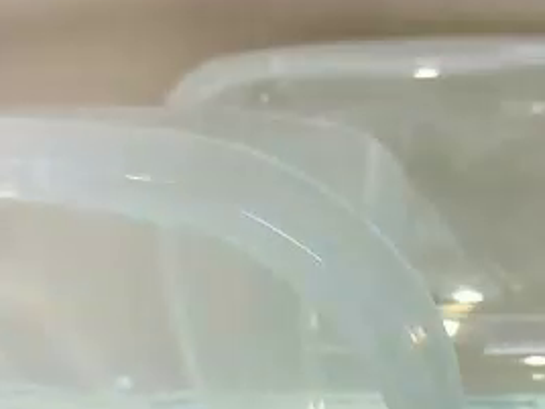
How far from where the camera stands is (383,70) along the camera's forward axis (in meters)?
0.34

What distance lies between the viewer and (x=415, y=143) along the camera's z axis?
1.165 feet

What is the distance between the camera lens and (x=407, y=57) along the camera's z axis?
1.113 feet

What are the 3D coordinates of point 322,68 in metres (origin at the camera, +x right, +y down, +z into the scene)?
(0.022, -0.065, 0.347)

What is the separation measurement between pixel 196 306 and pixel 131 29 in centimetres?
14.0

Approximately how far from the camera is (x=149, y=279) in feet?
1.20

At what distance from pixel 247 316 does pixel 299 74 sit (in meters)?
0.12

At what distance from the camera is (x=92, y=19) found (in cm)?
35.8

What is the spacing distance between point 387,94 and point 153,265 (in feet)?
0.46

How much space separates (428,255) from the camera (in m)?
0.38

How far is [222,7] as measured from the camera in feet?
1.14

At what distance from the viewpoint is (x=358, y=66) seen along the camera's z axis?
34.4 centimetres

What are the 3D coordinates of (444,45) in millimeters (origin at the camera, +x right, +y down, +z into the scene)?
(78, -75, 334)

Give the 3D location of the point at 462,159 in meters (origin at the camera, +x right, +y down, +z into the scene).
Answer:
(0.092, -0.023, 0.354)

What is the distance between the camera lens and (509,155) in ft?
1.14
